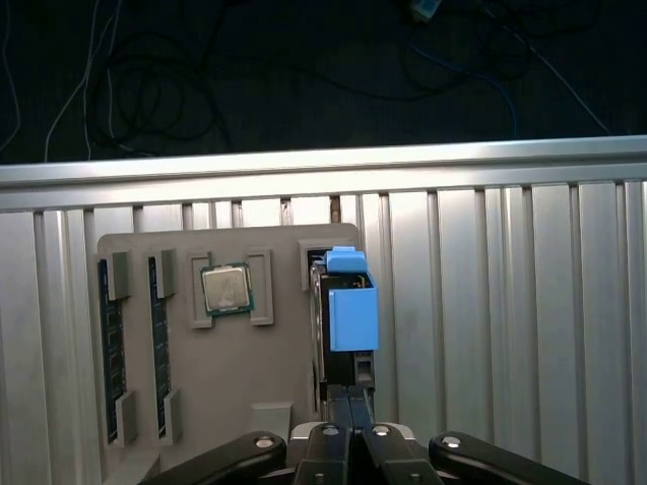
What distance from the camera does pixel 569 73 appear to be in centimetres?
118.6

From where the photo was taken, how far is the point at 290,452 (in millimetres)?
101

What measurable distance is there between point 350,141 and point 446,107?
0.980 feet

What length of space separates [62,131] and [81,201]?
1032 mm

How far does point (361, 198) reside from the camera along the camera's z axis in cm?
32.9

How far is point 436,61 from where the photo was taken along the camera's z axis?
3.838 feet

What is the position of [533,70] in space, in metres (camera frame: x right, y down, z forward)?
(0.621, -0.507, 1.182)

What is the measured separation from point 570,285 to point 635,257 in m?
0.061

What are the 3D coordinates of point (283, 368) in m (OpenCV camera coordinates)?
(-0.032, 0.100, 0.318)

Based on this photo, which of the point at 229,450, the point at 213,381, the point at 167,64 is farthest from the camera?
the point at 167,64

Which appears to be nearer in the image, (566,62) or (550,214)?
(550,214)

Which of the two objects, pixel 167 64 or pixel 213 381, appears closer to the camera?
pixel 213 381

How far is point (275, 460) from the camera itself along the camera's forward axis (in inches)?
3.72

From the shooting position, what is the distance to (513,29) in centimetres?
117.8

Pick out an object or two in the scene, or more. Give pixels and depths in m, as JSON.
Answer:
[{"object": "processor", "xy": [227, 290], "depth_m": 0.304}, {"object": "grey parts tray", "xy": [263, 385], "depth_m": 0.318}]

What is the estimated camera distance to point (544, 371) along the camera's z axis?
33.3 cm

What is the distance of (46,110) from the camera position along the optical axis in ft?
3.756

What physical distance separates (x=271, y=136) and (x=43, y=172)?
871 mm
